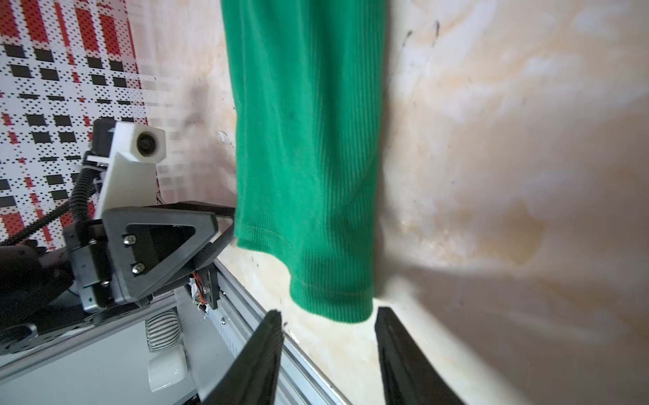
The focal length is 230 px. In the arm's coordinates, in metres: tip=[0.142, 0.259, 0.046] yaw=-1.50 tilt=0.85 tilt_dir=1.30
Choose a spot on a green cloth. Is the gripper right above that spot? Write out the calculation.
Green cloth: at (305, 48)
Where the gripper would land: (342, 315)
Error right in the image ≈ -0.022 m
Error up in the image ≈ 0.107 m
Image right, in the arm's axes = (cos(yaw), sin(yaw)) = (cos(-1.50), sin(-1.50)) = (0.071, -0.997)
Image up, in the arm's axes = (-sin(yaw), cos(yaw)) = (0.997, 0.071)
Move = error right * image right + error up * image up = -0.022 * (0.071, -0.997) + 0.107 * (0.997, 0.071) = (0.105, 0.030) m
Goal = tip + move = (0.142, 0.259) + (0.105, 0.030) = (0.247, 0.289) m
Distance to move = sqrt(0.105^2 + 0.030^2) = 0.109 m
Lined up (within 0.02 m)? 0.109 >= 0.02, so no
